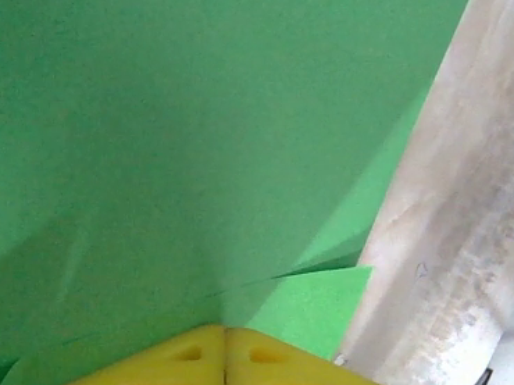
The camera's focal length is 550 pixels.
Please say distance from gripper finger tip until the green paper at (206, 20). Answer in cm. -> 5.8 cm
